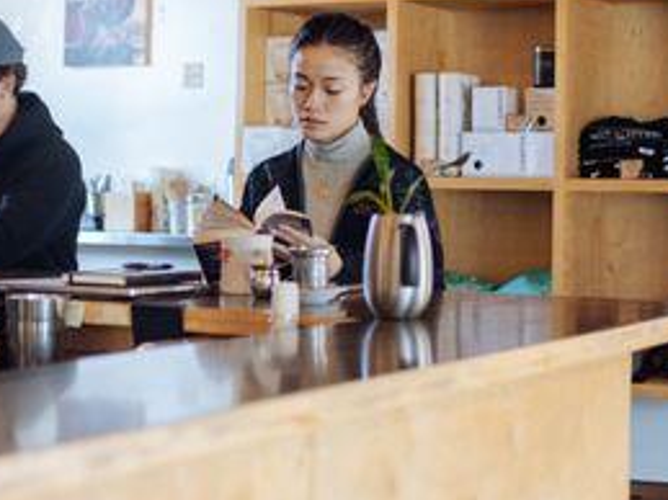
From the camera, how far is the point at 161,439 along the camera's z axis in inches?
52.6

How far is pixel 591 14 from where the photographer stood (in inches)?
179

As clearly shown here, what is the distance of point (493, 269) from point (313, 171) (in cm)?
147

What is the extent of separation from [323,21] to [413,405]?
169 centimetres

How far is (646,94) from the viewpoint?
4678 mm

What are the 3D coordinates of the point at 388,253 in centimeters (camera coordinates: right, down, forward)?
(8, 1, 237)

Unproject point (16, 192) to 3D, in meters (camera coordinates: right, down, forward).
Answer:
(-0.73, -0.14, 3.68)

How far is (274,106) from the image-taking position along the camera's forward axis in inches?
201

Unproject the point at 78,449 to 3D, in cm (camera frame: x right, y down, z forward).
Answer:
(-20, 16, 125)

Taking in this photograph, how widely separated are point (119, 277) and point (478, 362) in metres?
1.28

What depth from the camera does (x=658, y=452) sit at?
474 centimetres

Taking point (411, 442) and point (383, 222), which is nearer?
point (411, 442)

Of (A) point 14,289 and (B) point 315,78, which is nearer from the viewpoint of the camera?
(A) point 14,289

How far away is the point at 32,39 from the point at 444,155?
7.43ft

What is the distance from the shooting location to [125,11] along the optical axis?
19.8 ft

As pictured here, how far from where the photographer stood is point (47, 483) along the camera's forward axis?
4.03 ft

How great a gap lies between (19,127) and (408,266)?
174 centimetres

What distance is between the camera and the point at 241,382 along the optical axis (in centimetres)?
164

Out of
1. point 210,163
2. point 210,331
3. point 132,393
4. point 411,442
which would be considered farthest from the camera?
point 210,163

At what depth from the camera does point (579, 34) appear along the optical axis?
448 centimetres

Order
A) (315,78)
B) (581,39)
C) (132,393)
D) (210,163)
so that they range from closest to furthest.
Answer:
(132,393) < (315,78) < (581,39) < (210,163)

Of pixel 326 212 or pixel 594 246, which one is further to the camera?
pixel 594 246

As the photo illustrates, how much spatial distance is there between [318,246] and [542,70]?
2.09m
